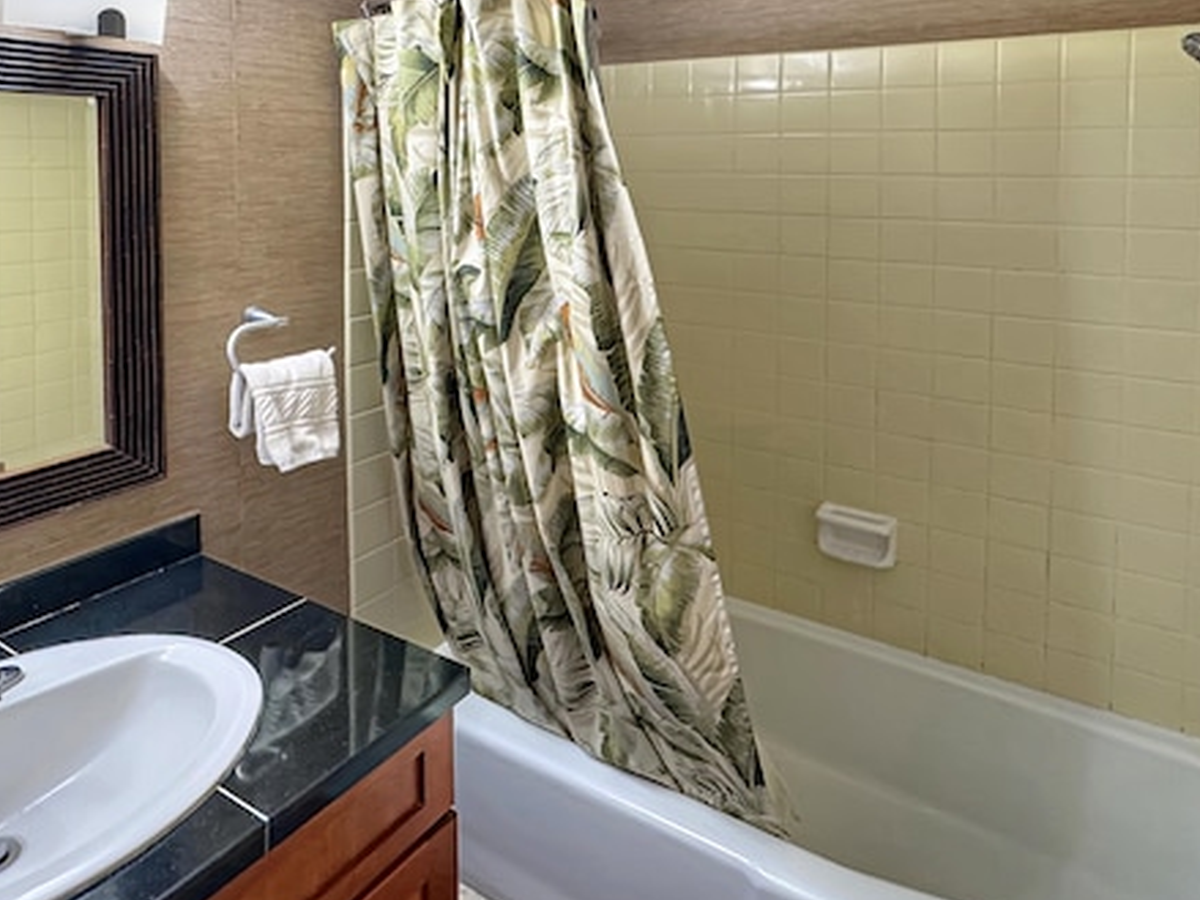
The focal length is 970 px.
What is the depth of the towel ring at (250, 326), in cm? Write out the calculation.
Opposite edges: (229, 366), (284, 316)
Actual size ≈ 14.0 cm
Size in pixels = √((284 - 229)² + (366 - 316)²) = 74 px
Depth = focal length · actual size / size in pixels = 970 · 14.0 / 74 = 183.5 cm
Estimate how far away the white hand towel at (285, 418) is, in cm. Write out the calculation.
Opposite edges: (285, 356), (285, 472)
Actual size ≈ 21.9 cm
Size in pixels = 472 - 356 = 116 px
Depth = focal length · actual size / size in pixels = 970 · 21.9 / 116 = 183.1 cm
